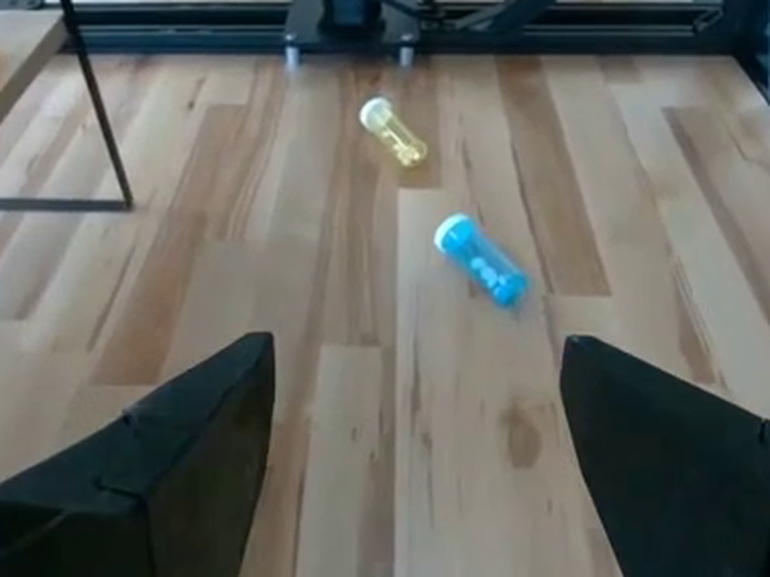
Question: Side of the small blue bottle @ (463,243) with respect to the end effector: left or right?
Answer: right

Question: How big is the sideways gap from the hand to the small yellow bottle @ (381,123), and which way, in centimetres?
Answer: left by 0.3

Question: How far into the scene is the small yellow bottle @ (381,123), counting from the camera, in centimetres? Just the number.
Answer: 52.2

